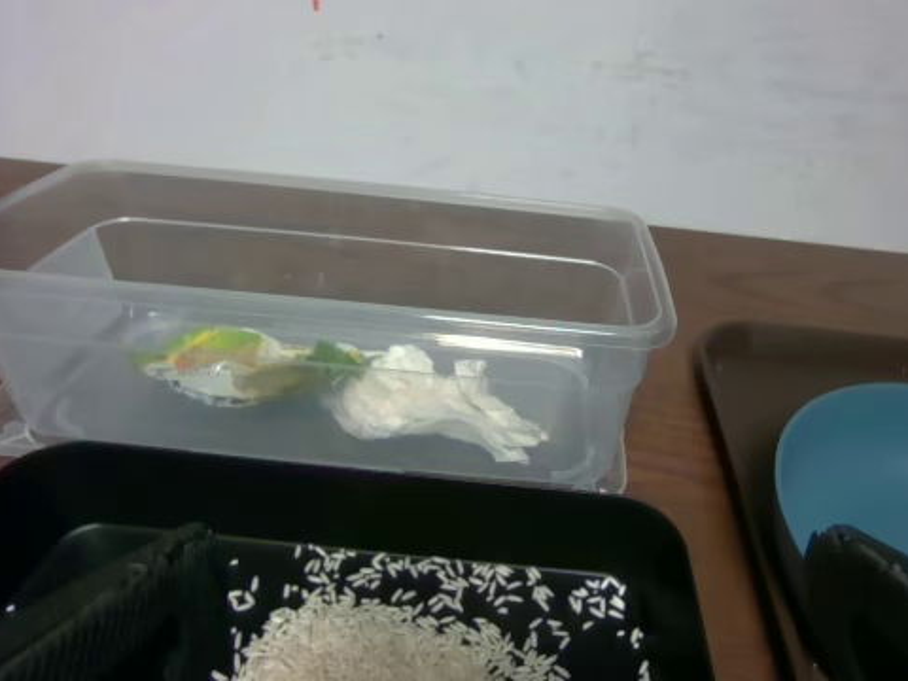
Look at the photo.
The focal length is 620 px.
The fingertips would draw even with the large dark brown serving tray at <768, 366> after a forward move of 0.285 meters.
The fingertips would draw even with the black tray at <84, 500> after a forward move of 0.128 meters.
Taken left-right from the claw, the black tray at <84, 500> is located 0.180 meters left.
